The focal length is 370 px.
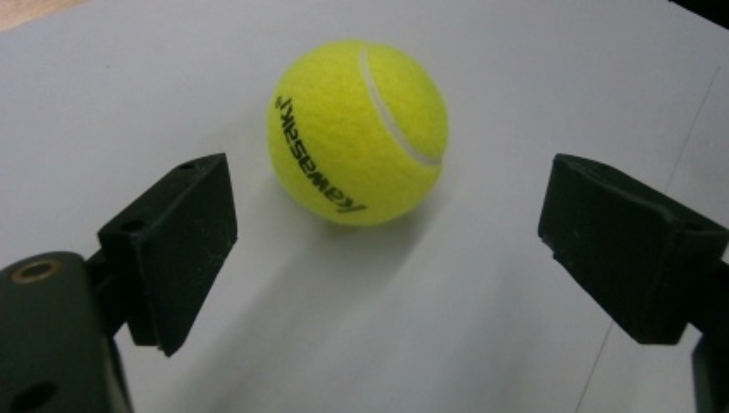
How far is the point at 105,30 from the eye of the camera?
196 millimetres

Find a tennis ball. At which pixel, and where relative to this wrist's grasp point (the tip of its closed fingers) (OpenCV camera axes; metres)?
[358,135], offset (-0.006, -0.016, 0.002)

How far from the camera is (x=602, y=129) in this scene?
0.215 metres

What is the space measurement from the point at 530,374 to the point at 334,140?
4.43 inches

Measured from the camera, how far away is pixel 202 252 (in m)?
0.082

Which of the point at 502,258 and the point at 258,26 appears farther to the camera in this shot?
the point at 258,26

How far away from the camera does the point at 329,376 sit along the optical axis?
0.127 meters

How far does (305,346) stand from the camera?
0.428 feet

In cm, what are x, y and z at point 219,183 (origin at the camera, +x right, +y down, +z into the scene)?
(-3.5, -0.6, 9.0)

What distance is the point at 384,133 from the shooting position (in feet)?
0.365

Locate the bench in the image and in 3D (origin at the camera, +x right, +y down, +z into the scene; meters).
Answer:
(482,327), at (0.046, 0.047, 0.145)

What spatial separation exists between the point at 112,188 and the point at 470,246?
0.151m

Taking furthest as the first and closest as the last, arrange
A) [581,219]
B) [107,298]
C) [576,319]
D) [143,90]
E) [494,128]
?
[494,128], [143,90], [576,319], [581,219], [107,298]

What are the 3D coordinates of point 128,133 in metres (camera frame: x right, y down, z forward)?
(-0.105, -0.033, 0.165)

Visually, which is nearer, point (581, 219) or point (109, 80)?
point (581, 219)

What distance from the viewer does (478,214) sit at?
0.559 ft

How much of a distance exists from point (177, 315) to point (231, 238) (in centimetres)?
2.8

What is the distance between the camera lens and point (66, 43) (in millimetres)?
187

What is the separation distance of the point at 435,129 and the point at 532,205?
0.083 metres
